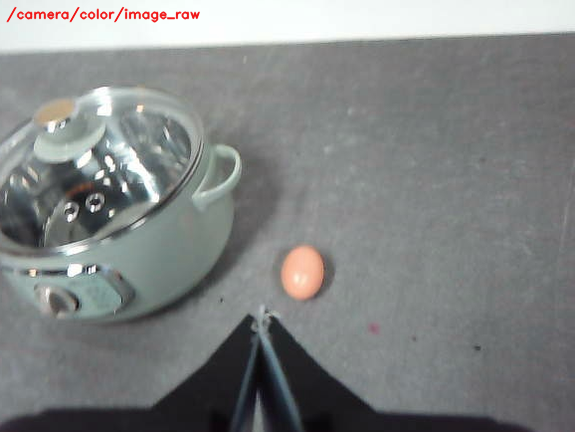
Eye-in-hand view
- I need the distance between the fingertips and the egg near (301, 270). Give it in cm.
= 30.5
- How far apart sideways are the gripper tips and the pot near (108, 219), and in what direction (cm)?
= 18.2 left
